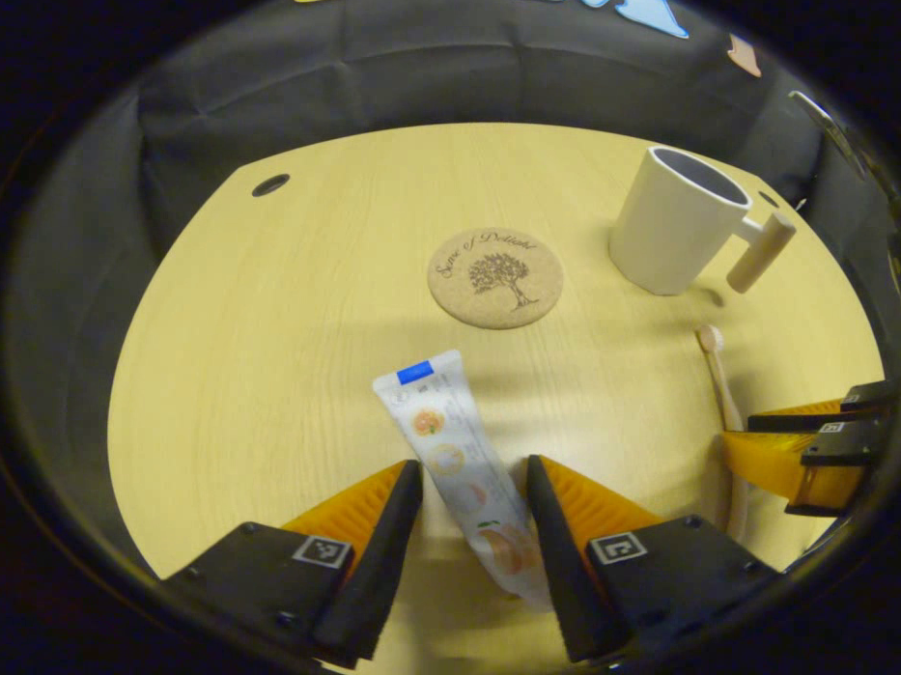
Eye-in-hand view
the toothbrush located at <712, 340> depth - 18 cm
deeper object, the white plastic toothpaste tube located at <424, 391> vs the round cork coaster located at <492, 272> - The round cork coaster
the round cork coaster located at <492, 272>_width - 10 cm
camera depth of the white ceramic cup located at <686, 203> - 13 cm
